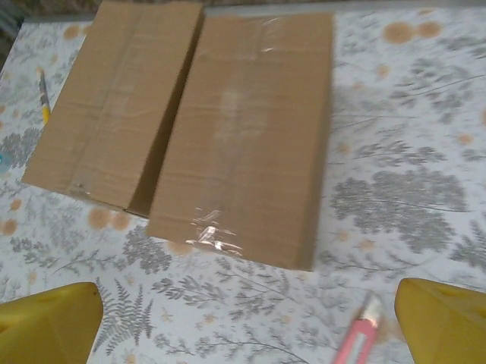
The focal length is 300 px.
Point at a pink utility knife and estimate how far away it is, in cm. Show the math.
Pixel: (355, 349)
Edge pixels: (350, 326), (374, 338)
Size in the image = sqrt((374 - 350)^2 + (338 - 326)^2) = 27 px
Actual size ≈ 2.8 cm
Distance from the camera = focal length * actual size / size in the image = 300 * 2.8 / 27 = 31.1 cm
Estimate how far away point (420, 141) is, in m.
0.38
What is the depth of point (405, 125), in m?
0.39
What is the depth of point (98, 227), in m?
0.46
